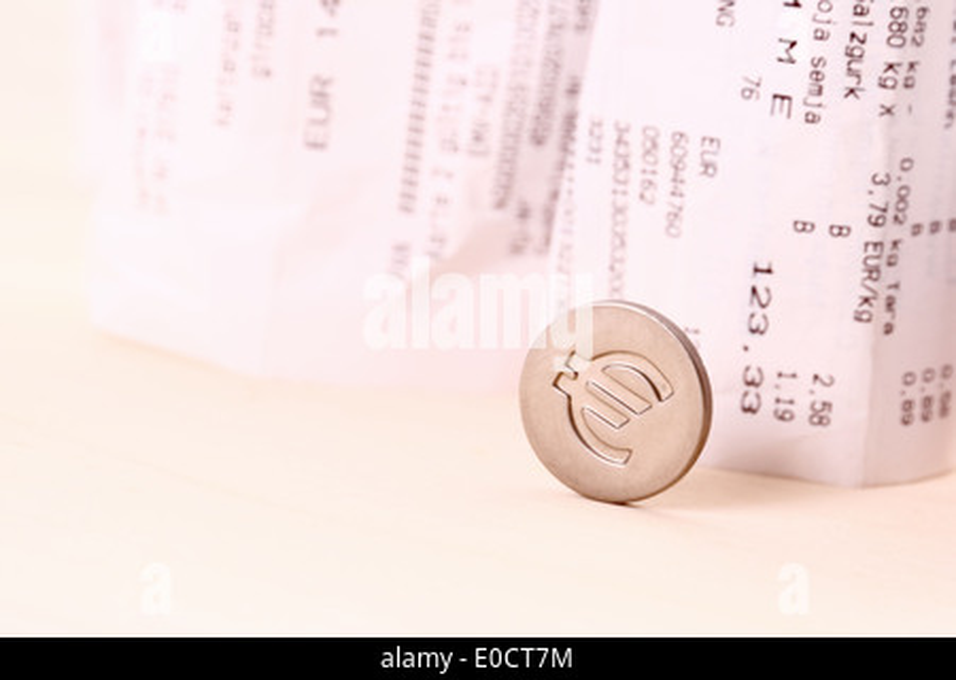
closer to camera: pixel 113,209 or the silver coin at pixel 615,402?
the silver coin at pixel 615,402

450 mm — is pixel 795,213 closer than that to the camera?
yes

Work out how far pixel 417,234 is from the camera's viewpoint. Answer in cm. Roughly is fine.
36 cm

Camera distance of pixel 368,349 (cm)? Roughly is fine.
36 cm

